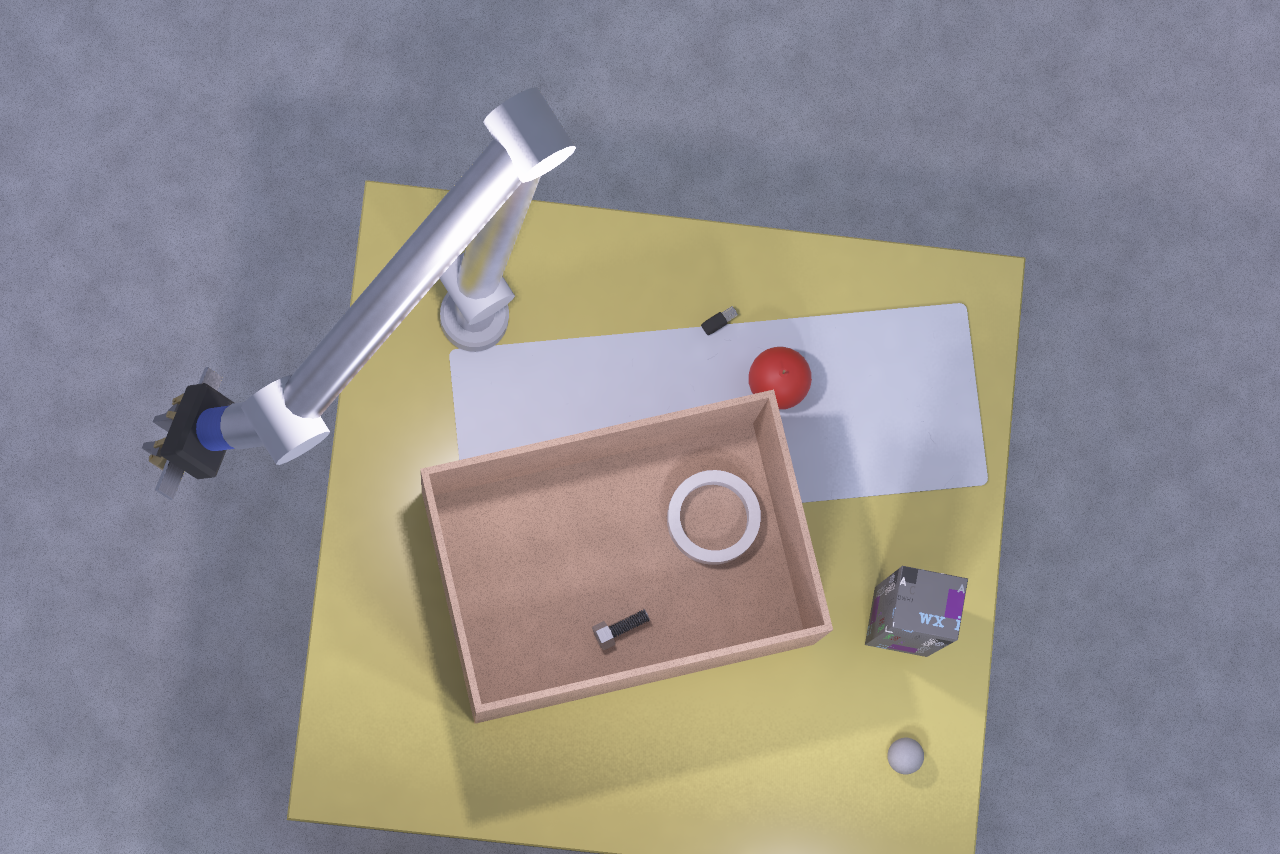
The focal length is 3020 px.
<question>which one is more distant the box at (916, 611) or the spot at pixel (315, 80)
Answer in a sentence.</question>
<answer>Of the box at (916, 611) and the spot at pixel (315, 80), the more distant from the viewpoint is the spot at pixel (315, 80).</answer>
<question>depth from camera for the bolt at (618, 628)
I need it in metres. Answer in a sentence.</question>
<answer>The image puts the bolt at (618, 628) at a depth of 3.27 meters.</answer>
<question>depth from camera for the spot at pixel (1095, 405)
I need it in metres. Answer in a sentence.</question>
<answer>The spot at pixel (1095, 405) lies at roughly 4.33 meters from the camera.</answer>
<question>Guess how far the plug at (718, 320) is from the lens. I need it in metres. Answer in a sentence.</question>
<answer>The camera is separated from the plug at (718, 320) by 3.34 meters.</answer>
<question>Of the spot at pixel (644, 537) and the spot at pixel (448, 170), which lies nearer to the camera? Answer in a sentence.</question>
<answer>Between the spot at pixel (644, 537) and the spot at pixel (448, 170), the one more in the foreground is the spot at pixel (644, 537).</answer>
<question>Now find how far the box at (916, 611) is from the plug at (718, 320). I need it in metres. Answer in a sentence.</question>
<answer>In the real scene, the plug at (718, 320) and the box at (916, 611) are separated by 0.43 meters, point to point.</answer>
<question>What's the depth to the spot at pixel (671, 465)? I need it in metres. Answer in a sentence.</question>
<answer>The estimated depth of the spot at pixel (671, 465) from the camera is 3.32 meters.</answer>
